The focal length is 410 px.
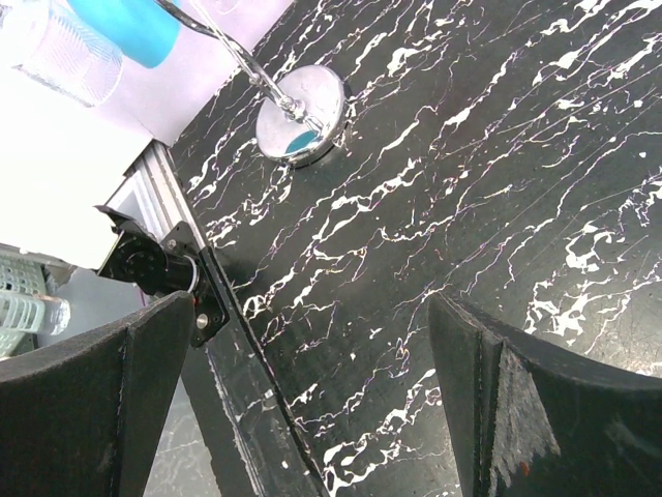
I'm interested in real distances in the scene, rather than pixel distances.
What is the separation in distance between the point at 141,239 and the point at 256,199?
0.158 m

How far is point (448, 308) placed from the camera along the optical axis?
126mm

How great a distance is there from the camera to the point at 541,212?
0.363 m

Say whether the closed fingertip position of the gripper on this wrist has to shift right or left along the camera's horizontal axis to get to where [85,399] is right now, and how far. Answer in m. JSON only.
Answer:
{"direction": "left", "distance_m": 0.041}

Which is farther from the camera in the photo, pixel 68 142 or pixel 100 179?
pixel 100 179

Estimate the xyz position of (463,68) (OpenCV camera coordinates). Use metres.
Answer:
(0.145, -0.202, 0.445)

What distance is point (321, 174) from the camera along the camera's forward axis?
51.1 centimetres

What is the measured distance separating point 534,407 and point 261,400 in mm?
435

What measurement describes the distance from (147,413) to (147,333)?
0.070ft

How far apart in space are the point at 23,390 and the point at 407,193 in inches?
16.07

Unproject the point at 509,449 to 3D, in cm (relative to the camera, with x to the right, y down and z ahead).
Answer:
(3.8, 4.2, 8.6)

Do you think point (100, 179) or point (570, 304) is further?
point (100, 179)

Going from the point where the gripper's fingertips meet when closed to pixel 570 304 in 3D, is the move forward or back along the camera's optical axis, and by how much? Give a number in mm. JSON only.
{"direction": "forward", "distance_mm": 183}

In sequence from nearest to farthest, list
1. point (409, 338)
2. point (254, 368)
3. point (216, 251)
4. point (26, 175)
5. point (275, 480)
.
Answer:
point (409, 338), point (275, 480), point (254, 368), point (216, 251), point (26, 175)

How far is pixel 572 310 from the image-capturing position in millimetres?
331

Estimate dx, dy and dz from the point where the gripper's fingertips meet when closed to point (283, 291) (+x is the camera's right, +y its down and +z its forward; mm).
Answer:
(-50, 30, 342)

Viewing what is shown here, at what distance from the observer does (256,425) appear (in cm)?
46.3

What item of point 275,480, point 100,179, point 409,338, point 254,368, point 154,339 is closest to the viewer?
point 154,339

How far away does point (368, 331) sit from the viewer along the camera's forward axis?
0.420 meters

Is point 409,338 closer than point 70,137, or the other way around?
point 409,338

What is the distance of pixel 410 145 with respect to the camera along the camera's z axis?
0.455m

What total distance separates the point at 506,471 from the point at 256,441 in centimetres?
42.4

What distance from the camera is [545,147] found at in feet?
1.235

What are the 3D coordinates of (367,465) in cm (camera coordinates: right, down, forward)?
(3.4, 20.2, 38.3)

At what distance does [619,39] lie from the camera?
1.208ft

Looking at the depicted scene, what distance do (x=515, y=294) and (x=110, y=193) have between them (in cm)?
73.8

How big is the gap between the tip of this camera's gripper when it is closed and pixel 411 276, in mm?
277
